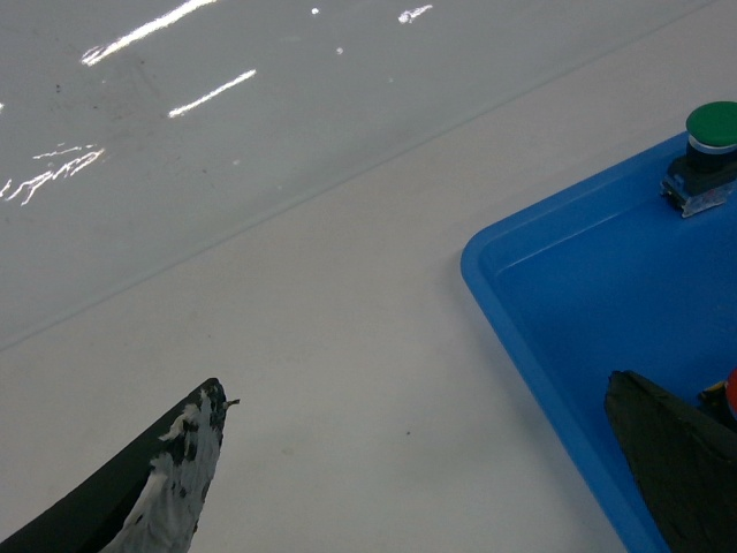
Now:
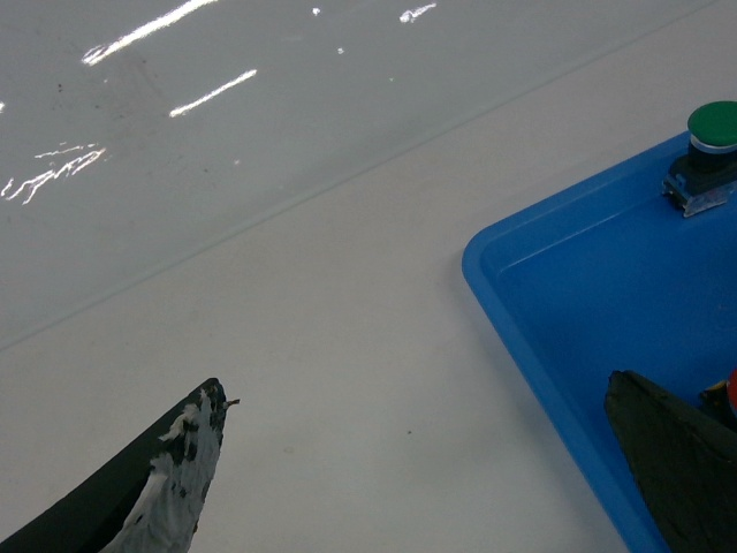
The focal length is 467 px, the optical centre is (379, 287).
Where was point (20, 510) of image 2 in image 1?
[19, 512]
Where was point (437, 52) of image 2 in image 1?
[435, 52]
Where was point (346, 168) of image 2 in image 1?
[344, 169]
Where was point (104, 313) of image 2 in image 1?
[103, 314]
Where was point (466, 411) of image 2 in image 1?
[465, 412]
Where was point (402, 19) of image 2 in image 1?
[401, 19]
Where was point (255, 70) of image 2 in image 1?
[253, 71]
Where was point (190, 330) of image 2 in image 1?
[189, 330]
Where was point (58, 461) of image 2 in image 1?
[57, 462]
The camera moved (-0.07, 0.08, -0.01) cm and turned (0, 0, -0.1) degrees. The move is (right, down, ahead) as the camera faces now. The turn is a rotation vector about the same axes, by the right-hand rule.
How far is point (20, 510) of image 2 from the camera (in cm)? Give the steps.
Same point in image 1: (19, 512)
Lens distortion: small
With the camera's turn undone = (19, 512) rotated by (0, 0, 0.1) degrees = (19, 511)
Parallax in x = 19 - 20 = -1 px, too small to triangulate
Depth ≈ 38.4 cm
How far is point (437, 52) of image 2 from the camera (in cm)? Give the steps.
Same point in image 1: (435, 52)
Lens distortion: small
With the camera's turn undone = (435, 52) rotated by (0, 0, 0.1) degrees = (435, 52)
Parallax in x = 435 - 437 = -2 px, too small to triangulate
Depth ≈ 45.5 cm
